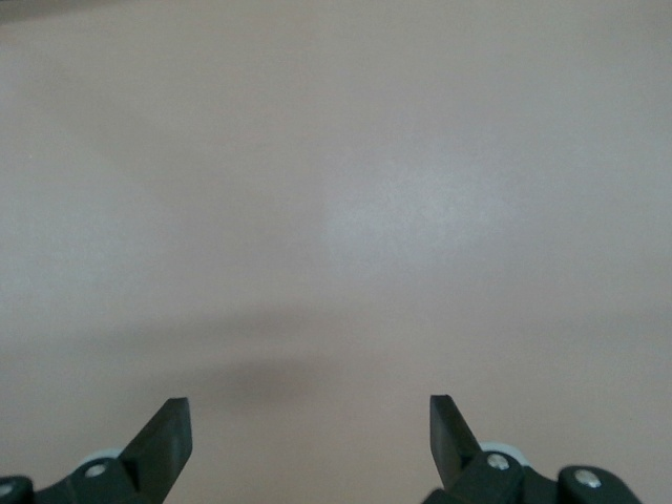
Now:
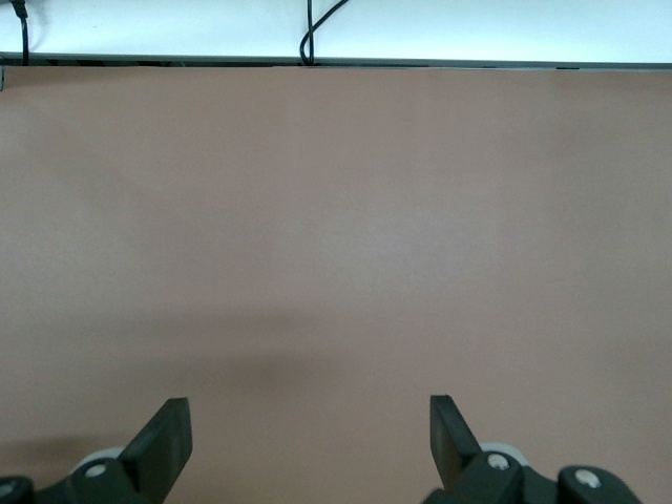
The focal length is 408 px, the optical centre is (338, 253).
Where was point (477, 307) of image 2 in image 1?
[568, 230]
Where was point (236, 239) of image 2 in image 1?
[280, 178]
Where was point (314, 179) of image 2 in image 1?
[363, 97]
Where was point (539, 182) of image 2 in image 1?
[630, 75]
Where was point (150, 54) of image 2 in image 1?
out of view
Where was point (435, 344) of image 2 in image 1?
[523, 278]
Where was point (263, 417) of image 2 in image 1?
[332, 380]
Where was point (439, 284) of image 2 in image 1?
[522, 207]
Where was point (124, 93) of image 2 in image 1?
[129, 19]
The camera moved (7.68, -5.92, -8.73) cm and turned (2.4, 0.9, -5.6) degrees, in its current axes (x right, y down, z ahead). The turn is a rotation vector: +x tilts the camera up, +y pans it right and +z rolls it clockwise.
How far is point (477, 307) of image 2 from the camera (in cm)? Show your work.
Same point in image 1: (568, 230)
Lens distortion: small
Corrected for the turn = (568, 230) rotated by (-2.4, -0.9, 5.6) degrees = (560, 269)
Shift in x = 560 − 477 = 83 px
Pixels from centre = 560 − 338 = 222 px
Depth = (focal length × move right − pixels from centre × move ahead) ÷ shift = (408 × 7.68 − 222 × (-8.73)) ÷ 83 = (3133.44 − (-1938.06)) ÷ 83 = 5071.5 ÷ 83 = 61.1 cm
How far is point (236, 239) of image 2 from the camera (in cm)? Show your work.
Same point in image 1: (280, 178)
Lens distortion: small
Corrected for the turn = (280, 178) rotated by (-2.4, -0.9, 5.6) degrees = (281, 190)
Shift in y = 190 − 239 = -49 px
Pixels from centre = 190 − 253 = -63 px
Depth = (focal length × move down − pixels from centre × move ahead) ÷ shift = (408 × (-5.92) − (-63) × (-8.73)) ÷ (-49) = (-2415.36 − 549.99) ÷ (-49) = -2965.35 ÷ (-49) = 60.5 cm
